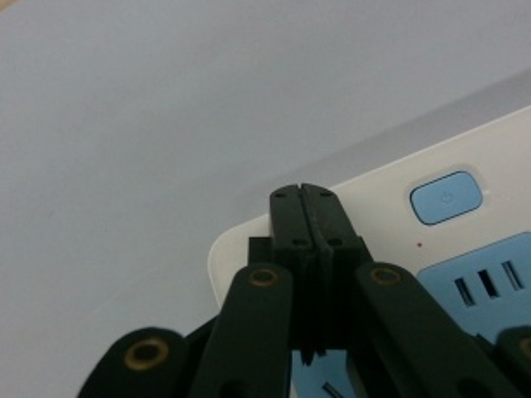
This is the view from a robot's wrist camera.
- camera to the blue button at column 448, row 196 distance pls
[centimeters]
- 10.5 centimeters
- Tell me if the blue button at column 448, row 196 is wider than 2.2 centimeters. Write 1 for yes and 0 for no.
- 0
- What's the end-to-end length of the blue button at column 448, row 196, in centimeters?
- 1.9 centimeters
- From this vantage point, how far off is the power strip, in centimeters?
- 10.1 centimeters
